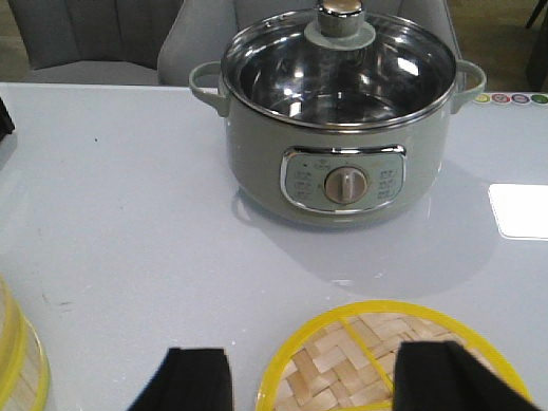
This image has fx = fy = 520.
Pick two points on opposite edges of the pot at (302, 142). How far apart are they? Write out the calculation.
Real size ≈ 25.2 cm
Edge pixels: (224, 54), (438, 168)
Size in pixels = √((438 − 224)² + (168 − 54)²) = 242 px
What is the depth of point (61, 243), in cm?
55.2
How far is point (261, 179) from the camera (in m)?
0.526
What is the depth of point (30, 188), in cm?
61.2
